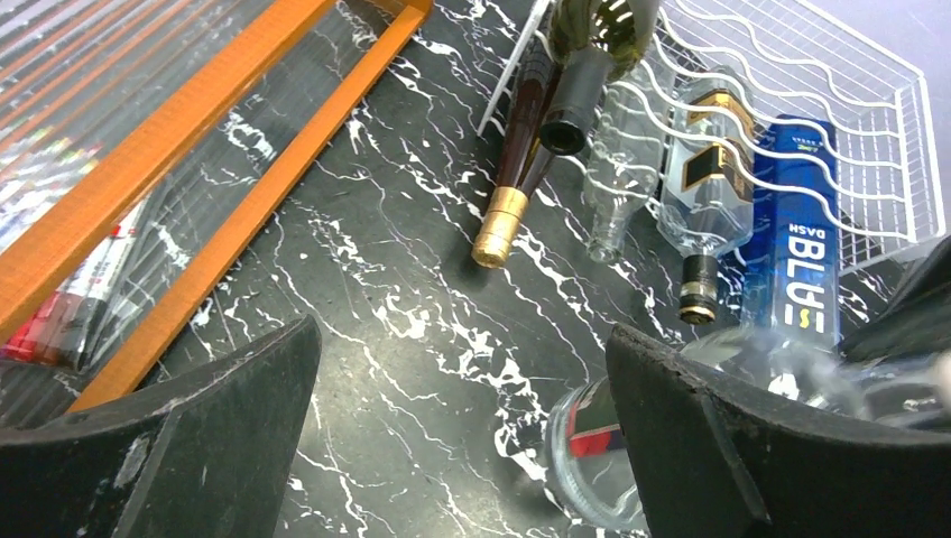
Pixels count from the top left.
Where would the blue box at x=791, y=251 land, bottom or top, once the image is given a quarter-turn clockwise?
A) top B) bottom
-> B)
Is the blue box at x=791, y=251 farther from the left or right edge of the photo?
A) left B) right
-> A)
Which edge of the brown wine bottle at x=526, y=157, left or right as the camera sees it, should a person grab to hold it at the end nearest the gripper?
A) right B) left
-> B)
